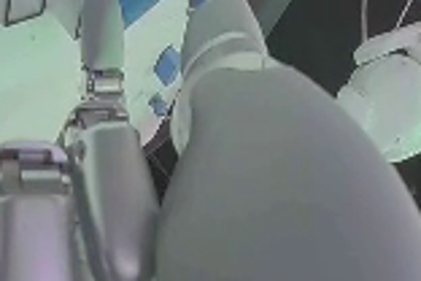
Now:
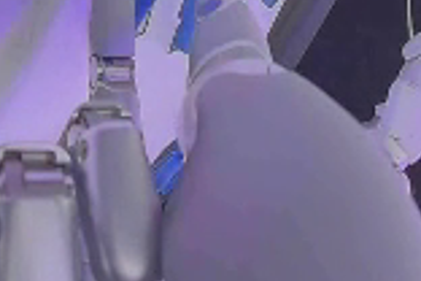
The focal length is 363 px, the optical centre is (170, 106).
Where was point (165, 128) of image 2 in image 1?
hidden
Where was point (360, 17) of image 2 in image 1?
[315, 15]
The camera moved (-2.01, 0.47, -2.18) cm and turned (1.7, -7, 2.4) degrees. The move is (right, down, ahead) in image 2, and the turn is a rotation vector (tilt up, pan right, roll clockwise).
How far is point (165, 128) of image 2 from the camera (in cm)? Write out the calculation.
Same point in image 1: hidden, so can't triangulate
Depth by eye ≈ 31.4 cm
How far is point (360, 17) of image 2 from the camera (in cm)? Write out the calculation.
Same point in image 1: (315, 15)
Lens distortion: too large to triangulate
Depth by eye ≈ 69.3 cm
